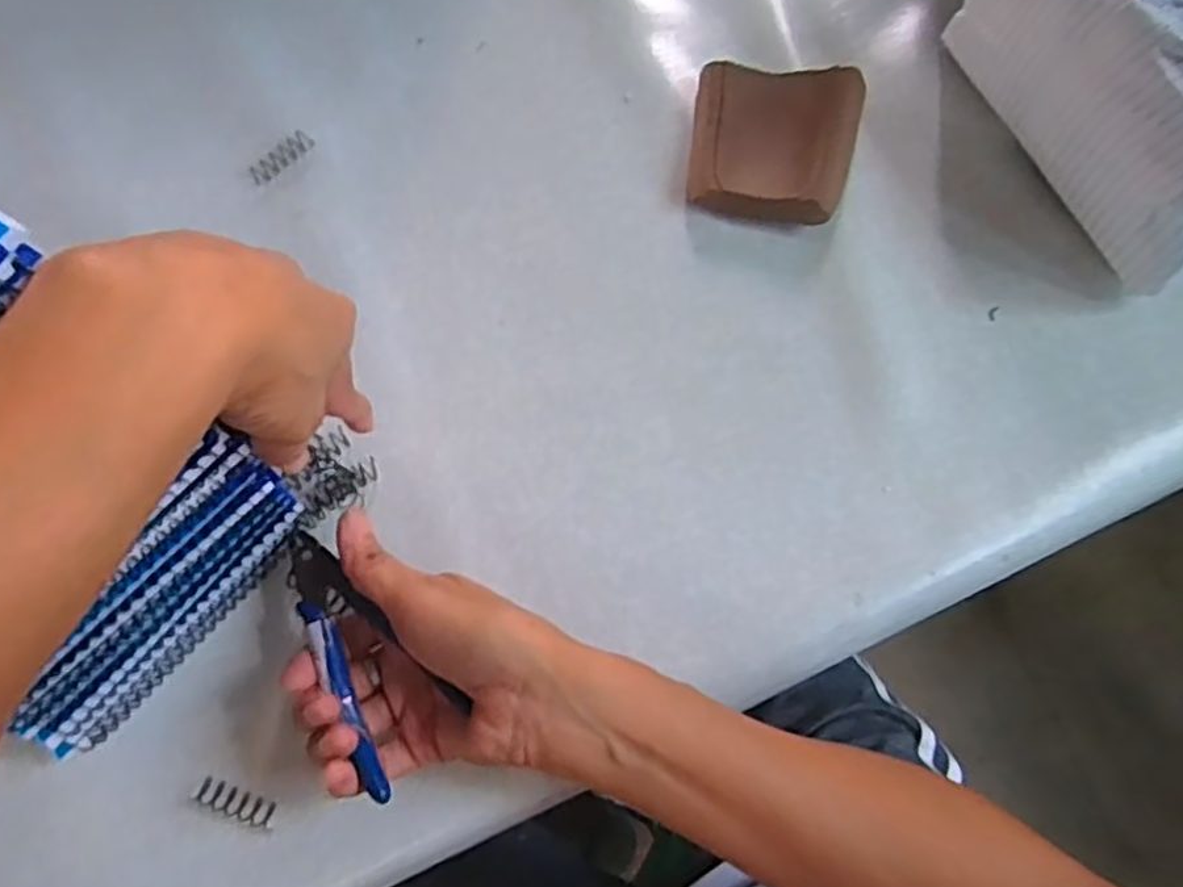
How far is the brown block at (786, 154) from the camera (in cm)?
45.1
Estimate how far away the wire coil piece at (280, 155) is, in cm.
46.1
